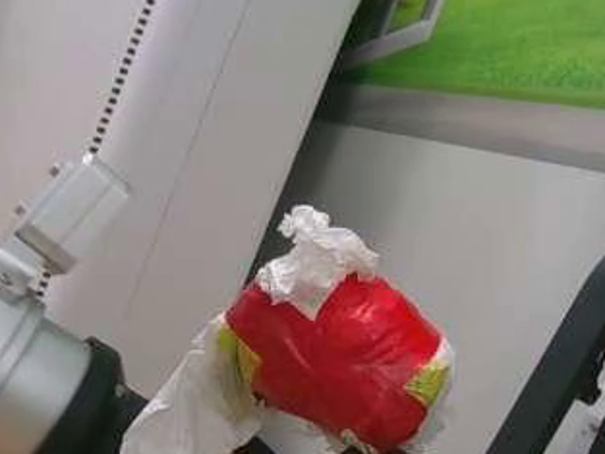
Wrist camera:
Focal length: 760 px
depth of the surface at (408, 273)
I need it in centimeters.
Somewhere near 122.9 cm.

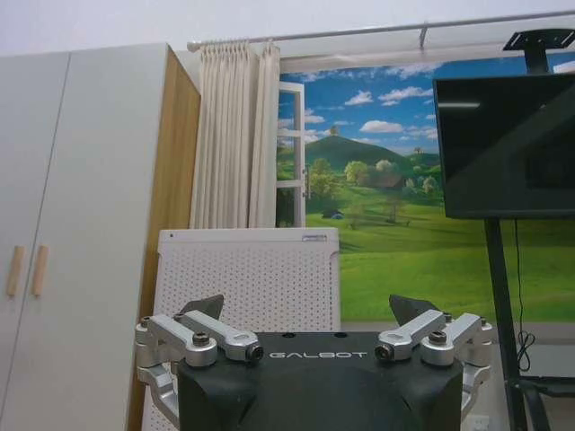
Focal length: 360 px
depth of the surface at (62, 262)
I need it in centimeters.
Somewhere near 113.5 cm.

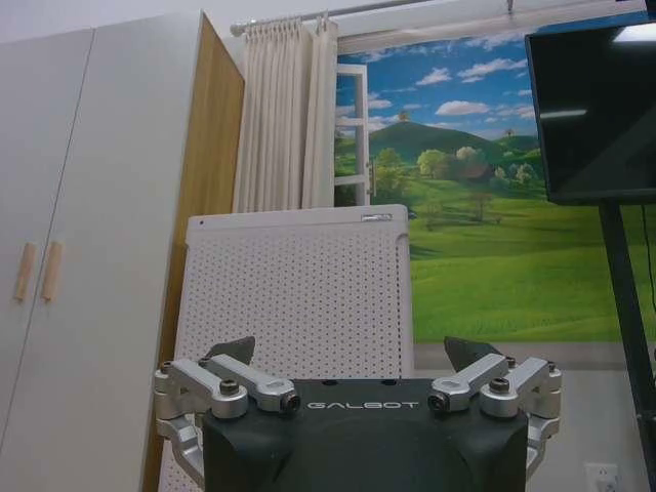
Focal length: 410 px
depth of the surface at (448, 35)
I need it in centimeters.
Somewhere near 162.8 cm.

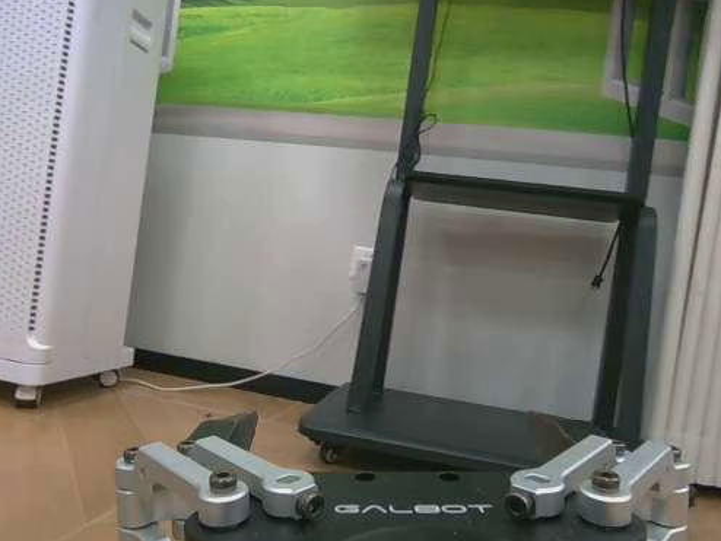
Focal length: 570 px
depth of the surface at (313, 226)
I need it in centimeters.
Somewhere near 152.6 cm.

